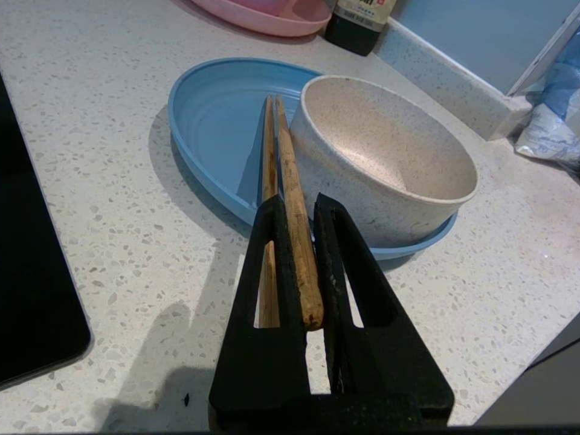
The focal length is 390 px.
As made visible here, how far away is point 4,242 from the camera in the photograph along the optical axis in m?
0.152

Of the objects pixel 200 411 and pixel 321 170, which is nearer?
pixel 200 411

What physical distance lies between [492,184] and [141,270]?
328 mm

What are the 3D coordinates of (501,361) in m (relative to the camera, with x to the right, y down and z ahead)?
(0.114, 0.078, 0.215)

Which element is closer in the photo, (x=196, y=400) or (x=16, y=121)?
(x=196, y=400)

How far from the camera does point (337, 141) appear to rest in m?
0.298

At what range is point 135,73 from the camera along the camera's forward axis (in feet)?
0.961

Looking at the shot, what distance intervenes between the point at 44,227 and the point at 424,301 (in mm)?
199

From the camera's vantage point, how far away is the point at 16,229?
15.8cm

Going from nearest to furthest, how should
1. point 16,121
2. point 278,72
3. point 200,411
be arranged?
point 200,411 < point 16,121 < point 278,72

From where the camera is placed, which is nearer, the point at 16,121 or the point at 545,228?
the point at 16,121

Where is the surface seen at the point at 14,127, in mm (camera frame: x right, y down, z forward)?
(-145, -47, 199)

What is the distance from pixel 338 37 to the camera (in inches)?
19.53

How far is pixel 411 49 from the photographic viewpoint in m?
0.493

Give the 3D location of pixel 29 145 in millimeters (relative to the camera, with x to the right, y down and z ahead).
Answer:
(-140, -38, 203)

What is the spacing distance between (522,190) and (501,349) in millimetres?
216

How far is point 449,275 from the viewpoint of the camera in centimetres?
25.3

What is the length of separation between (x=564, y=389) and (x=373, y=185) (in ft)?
1.565

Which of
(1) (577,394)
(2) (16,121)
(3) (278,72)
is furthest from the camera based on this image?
(1) (577,394)

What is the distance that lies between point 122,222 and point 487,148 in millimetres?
390

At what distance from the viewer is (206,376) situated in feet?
0.497

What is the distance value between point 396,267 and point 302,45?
0.327m

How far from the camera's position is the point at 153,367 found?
0.146 metres
